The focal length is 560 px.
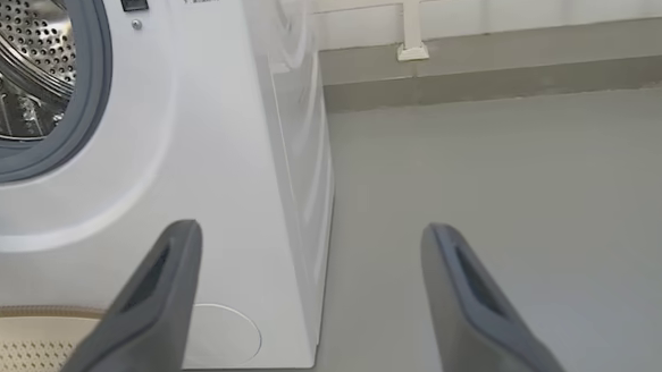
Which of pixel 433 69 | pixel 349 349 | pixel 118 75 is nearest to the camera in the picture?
pixel 118 75

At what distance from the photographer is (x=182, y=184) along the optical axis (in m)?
0.526

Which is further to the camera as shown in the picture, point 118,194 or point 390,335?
point 390,335

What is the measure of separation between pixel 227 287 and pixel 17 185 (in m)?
0.243

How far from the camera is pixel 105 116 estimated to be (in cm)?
51.0

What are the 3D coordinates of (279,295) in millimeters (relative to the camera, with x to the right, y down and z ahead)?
(-53, 114, 594)

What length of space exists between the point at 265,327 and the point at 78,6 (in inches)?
14.78

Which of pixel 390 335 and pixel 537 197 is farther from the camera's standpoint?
pixel 537 197

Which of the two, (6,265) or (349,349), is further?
(349,349)

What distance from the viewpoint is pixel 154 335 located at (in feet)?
0.277

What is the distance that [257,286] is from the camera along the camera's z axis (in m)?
0.589

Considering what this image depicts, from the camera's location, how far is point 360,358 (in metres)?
0.691

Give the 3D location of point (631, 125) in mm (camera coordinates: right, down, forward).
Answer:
(568, -116, 1089)

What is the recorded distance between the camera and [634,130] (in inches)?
42.25

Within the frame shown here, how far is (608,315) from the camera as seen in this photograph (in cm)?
70.6

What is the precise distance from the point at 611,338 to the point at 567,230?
207 mm

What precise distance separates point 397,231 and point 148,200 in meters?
0.452

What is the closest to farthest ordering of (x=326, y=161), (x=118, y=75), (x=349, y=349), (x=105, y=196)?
(x=118, y=75) → (x=105, y=196) → (x=349, y=349) → (x=326, y=161)

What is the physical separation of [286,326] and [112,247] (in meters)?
0.202

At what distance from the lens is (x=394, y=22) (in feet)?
4.335

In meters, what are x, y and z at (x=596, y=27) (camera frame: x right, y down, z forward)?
(0.627, -0.374, 1.339)

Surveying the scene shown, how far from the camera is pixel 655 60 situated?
118.4 cm

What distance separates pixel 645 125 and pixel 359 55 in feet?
2.005
